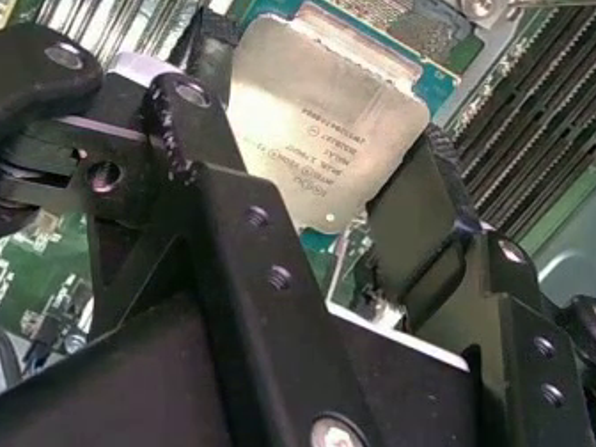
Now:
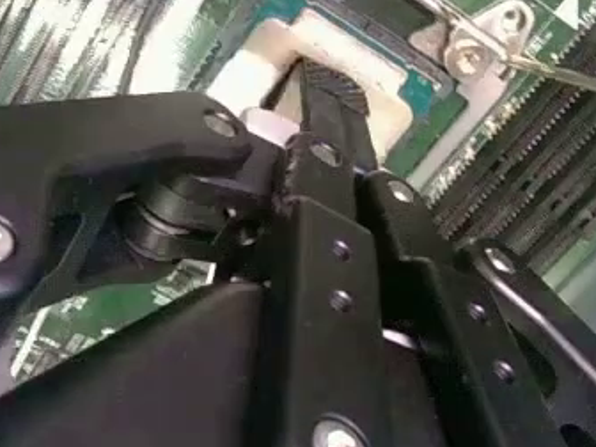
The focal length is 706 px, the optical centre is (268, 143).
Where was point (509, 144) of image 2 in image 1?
[522, 78]
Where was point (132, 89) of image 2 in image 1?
hidden
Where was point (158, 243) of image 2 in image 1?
moved
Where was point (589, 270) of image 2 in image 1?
out of view
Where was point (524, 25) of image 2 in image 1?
out of view
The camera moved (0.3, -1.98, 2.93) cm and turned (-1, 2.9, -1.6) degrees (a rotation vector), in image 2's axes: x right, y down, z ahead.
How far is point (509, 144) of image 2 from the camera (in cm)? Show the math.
Match in image 1: (522, 78)
Lens distortion: small
Without the rotation = (522, 78) rotated by (1, -2.9, 1.6) degrees = (485, 73)
Disparity in y = 73 - 144 = -71 px
Pixels from centre = 73 - 143 = -70 px
Depth = (focal length * move down - pixels from centre * move ahead) / disparity = (706 * (-1.98) - (-70) * 2.93) / (-71) = (-1397.88 - (-205.1)) / (-71) = -1192.78 / (-71) = 16.8 cm
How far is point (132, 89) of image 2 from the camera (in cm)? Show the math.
Match in image 1: hidden, so can't triangulate
Depth by eye ≈ 16.6 cm
